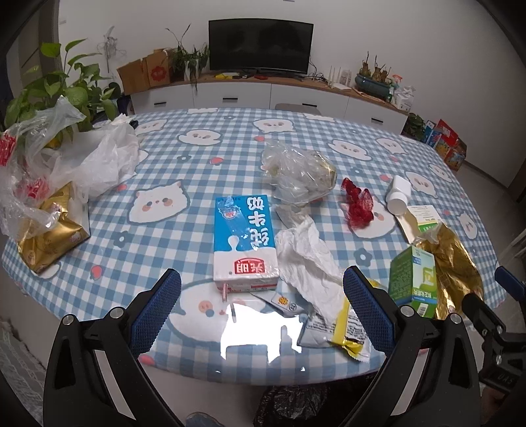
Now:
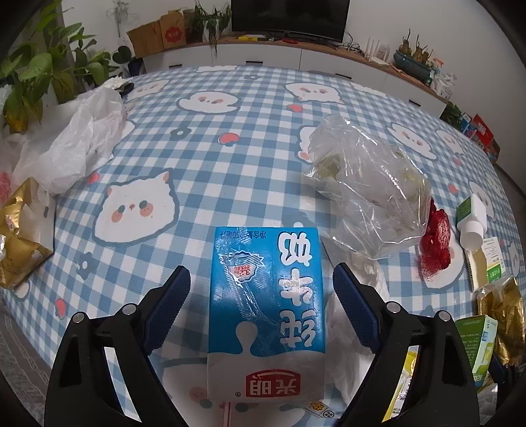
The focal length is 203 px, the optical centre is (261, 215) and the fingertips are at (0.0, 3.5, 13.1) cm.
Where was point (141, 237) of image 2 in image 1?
[166, 217]
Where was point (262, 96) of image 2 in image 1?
[237, 131]
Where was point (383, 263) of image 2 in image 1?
[317, 221]
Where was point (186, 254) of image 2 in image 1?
[196, 222]
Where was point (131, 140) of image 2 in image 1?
[148, 162]
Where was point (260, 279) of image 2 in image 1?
[239, 217]
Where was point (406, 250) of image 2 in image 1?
[336, 214]
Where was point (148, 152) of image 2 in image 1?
[163, 170]
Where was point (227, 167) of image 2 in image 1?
[217, 177]
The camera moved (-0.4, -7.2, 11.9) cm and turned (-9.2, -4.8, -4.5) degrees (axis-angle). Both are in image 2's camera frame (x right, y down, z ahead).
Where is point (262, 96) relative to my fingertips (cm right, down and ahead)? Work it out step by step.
Same point in image 1: (237, 131)
Lens distortion: too large to triangulate
Depth ≈ 28.0 cm
Right of the camera ≈ 0.3 cm
Down from the camera ≈ -18.9 cm
Offset = (right, down, depth) − fingertips = (0.3, -18.9, 28.0) − (0.0, 3.5, 13.1) = (0.3, -22.4, 14.9) cm
Between the fingers? no
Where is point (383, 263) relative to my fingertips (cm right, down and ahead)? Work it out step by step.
Same point in image 1: (317, 221)
Lens distortion: too large to triangulate
Depth ≈ 15.5 cm
Right of the camera ≈ 11.1 cm
Down from the camera ≈ 4.3 cm
Offset = (right, down, depth) − fingertips = (11.1, 4.3, 15.5) − (0.0, 3.5, 13.1) = (11.1, 0.8, 2.4) cm
Between the fingers? no
